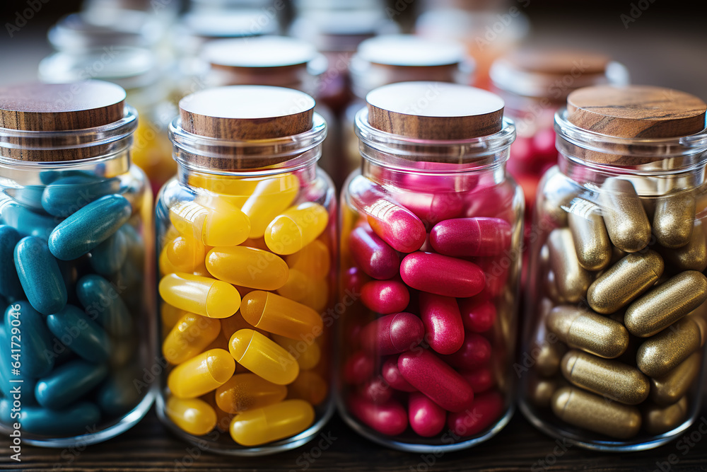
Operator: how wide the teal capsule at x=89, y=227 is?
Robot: 0.9 cm
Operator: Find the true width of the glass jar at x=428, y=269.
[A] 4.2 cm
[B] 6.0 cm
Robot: A
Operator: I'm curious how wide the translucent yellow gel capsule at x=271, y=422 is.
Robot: 0.8 cm
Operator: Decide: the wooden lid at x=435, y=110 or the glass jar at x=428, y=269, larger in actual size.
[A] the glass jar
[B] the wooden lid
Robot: A
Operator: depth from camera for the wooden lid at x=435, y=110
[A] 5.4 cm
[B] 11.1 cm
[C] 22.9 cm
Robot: C
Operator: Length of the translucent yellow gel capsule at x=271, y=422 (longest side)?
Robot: 2.0 cm
